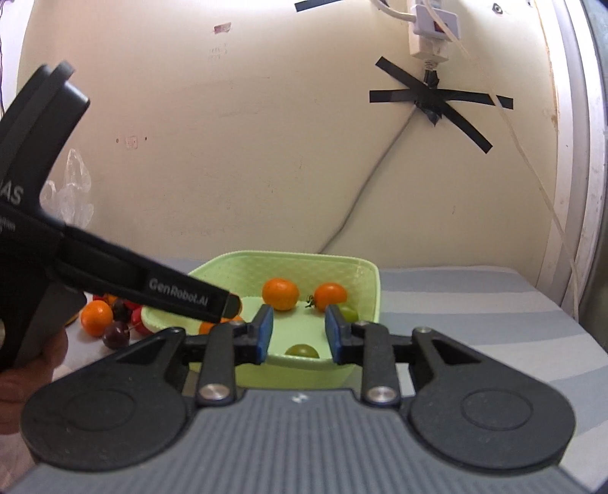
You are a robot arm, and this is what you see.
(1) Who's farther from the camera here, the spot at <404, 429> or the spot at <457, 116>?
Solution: The spot at <457, 116>
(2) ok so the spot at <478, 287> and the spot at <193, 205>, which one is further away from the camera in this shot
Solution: The spot at <193, 205>
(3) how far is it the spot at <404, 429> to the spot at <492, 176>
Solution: ~42.4 centimetres
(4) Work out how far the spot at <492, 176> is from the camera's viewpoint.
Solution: ~34.2 centimetres
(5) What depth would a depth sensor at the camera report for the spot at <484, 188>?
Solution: ~35.0 centimetres
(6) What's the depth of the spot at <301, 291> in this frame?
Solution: ~30.4 centimetres
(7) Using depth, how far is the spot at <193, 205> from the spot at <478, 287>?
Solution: ~44.8 centimetres
